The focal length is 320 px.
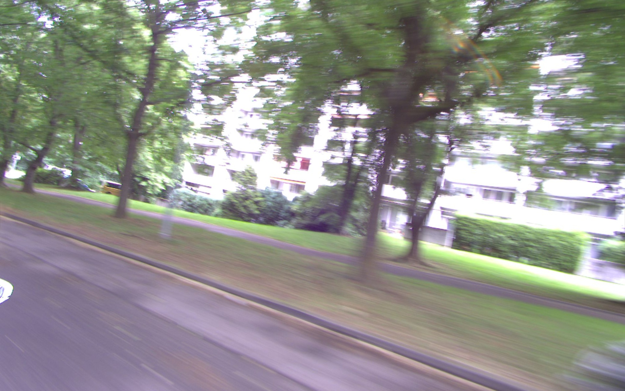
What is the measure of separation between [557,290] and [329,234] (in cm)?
1234

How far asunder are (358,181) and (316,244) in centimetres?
740

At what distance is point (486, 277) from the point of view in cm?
1148

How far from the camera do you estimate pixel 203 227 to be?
1498 cm

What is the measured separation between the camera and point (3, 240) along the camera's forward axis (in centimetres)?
623

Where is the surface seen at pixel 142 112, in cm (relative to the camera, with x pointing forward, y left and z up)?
(1152, 614, 317)

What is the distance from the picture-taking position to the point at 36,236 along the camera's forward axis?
7.23 m

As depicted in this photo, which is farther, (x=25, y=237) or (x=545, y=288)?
(x=545, y=288)

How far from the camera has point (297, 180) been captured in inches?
1444

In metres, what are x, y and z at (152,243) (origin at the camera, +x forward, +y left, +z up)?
(7.95, 3.99, -0.93)

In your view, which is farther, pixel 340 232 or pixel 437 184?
pixel 340 232

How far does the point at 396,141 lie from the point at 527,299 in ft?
19.7

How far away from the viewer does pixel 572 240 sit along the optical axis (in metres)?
19.1

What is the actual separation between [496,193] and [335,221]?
1733 centimetres

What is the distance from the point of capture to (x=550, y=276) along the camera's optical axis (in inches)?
599

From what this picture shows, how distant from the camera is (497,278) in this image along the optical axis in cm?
1143

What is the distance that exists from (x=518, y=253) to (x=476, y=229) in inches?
112

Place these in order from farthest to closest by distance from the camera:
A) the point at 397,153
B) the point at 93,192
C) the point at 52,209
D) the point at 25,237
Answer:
the point at 93,192 → the point at 52,209 → the point at 25,237 → the point at 397,153

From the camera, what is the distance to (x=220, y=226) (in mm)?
16638

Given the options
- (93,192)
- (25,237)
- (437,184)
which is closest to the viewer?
(25,237)

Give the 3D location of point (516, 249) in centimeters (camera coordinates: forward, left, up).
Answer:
(2062, -1299, -280)

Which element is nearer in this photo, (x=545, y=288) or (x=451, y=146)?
(x=545, y=288)

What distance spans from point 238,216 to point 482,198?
71.8ft
